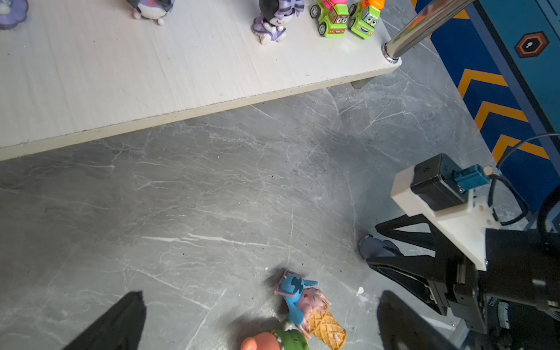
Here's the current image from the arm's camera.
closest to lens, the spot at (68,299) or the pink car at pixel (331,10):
spot at (68,299)
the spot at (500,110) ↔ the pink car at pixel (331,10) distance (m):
0.541
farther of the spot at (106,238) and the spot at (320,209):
spot at (320,209)
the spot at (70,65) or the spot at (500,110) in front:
spot at (70,65)
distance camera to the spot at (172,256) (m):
0.216
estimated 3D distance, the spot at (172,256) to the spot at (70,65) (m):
0.162
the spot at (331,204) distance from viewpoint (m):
0.316
